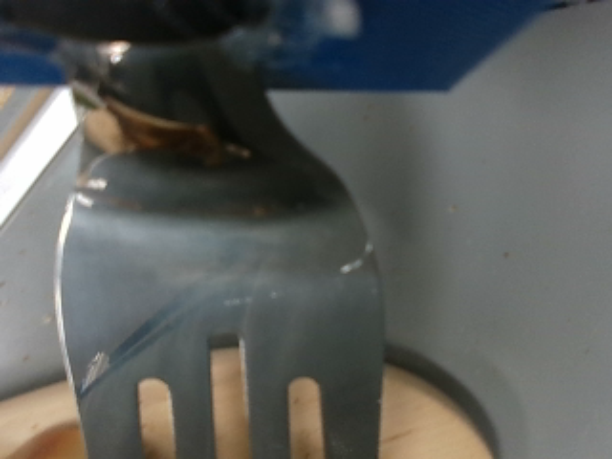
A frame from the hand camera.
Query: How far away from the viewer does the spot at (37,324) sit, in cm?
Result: 14.6 centimetres
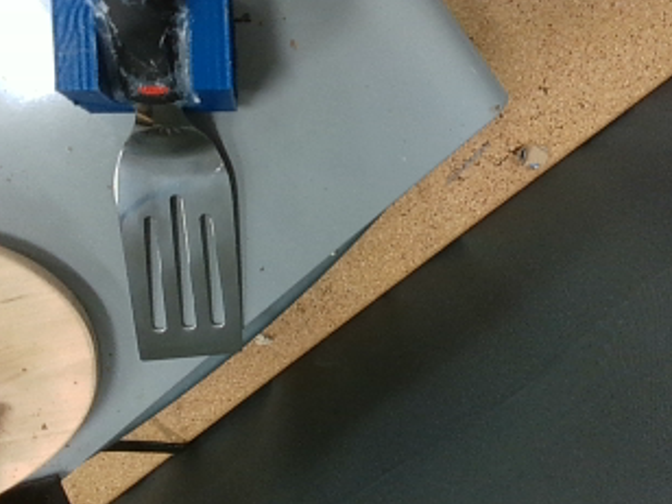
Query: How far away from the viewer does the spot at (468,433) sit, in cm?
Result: 37.0 centimetres
